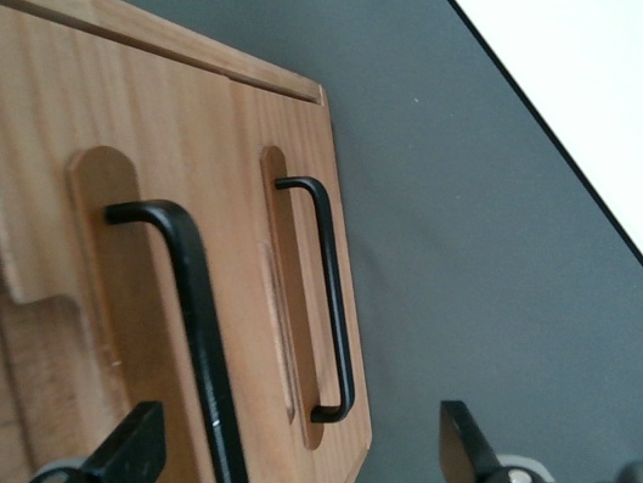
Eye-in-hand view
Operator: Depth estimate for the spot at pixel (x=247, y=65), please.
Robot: ~28.7 cm.
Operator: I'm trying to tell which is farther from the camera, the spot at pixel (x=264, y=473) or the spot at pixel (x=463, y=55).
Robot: The spot at pixel (x=463, y=55).
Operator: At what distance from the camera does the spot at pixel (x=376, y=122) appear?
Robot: ~41.0 cm.
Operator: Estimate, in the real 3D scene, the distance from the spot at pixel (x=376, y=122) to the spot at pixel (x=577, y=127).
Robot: ~15.8 cm.
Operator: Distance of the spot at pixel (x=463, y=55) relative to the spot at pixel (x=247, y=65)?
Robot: ~18.6 cm.
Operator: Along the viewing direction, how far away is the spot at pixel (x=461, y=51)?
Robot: ~37.5 cm.
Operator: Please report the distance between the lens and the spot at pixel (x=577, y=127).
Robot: ~35.0 cm.
